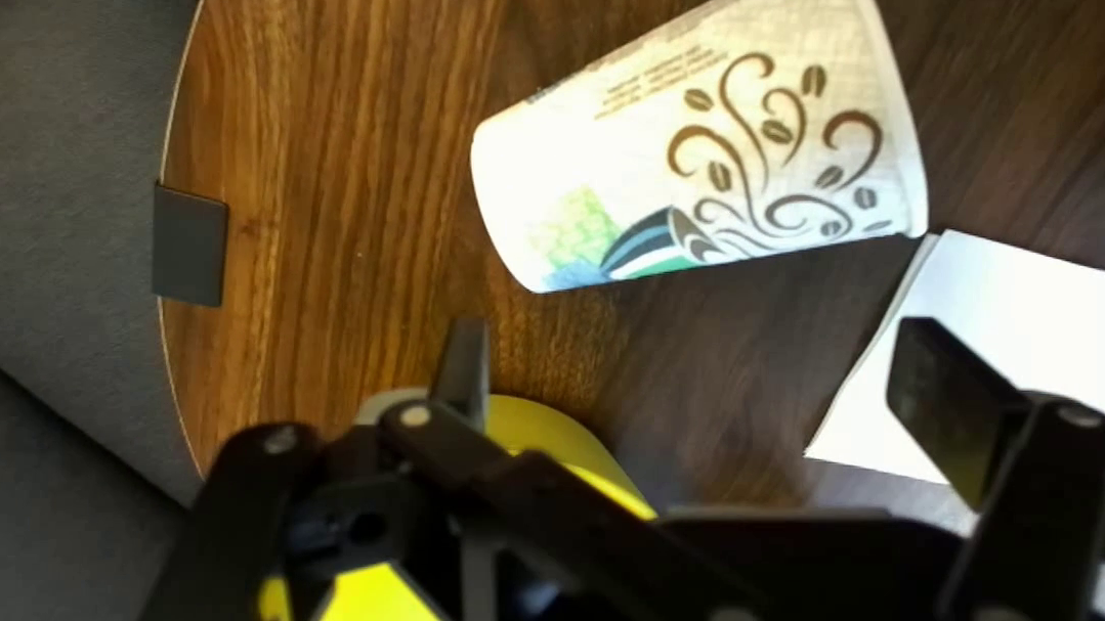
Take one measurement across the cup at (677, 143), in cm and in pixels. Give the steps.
Actual size ≈ 11.4 cm
Edges: (478, 205), (899, 75)
Size in the image = sqrt((899 - 478)^2 + (205 - 75)^2) = 441 px
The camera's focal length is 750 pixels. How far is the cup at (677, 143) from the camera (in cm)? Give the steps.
Distance from the camera = focal length * actual size / size in the image = 750 * 11.4 / 441 = 19.4 cm
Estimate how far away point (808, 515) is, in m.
0.097
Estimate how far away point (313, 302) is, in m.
0.313
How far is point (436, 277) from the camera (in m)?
0.305
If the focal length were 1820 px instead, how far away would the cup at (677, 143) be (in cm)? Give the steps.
Distance from the camera = focal length * actual size / size in the image = 1820 * 11.4 / 441 = 47.0 cm
